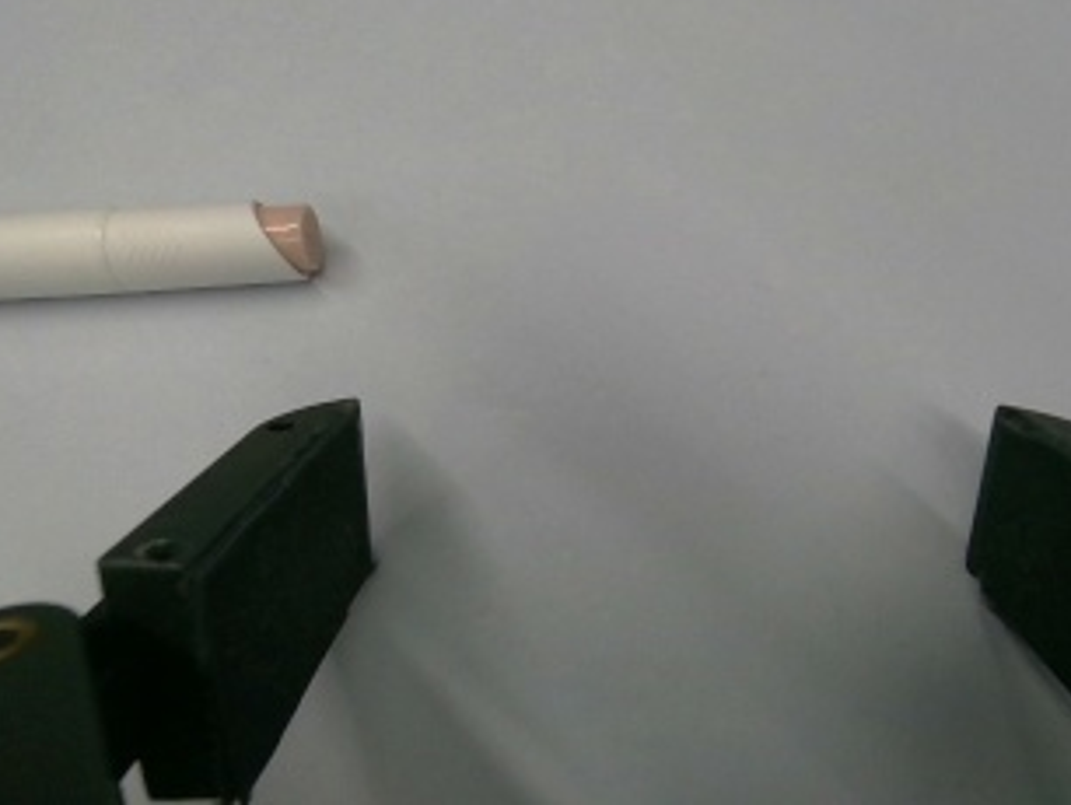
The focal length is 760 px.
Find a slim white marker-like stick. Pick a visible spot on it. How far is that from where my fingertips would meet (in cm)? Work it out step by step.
Where the fingertips would meet: at (654, 428), depth ≈ 11.2 cm
Slim white marker-like stick: at (106, 253), depth ≈ 11.1 cm
Forward = object depth - fingertip depth = 11.1 - 11.2 = -0.1 cm
Right of the fingertips ≈ -8.0 cm
Down from the fingertips ≈ -2.6 cm
Straight-line distance = √(forward² + right² + down²) = √((-0.1)² + (-8.0)² + (-2.6)²) = 8.4 cm
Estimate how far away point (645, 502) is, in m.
0.10
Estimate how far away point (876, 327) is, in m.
0.12
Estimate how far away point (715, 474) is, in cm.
10.7
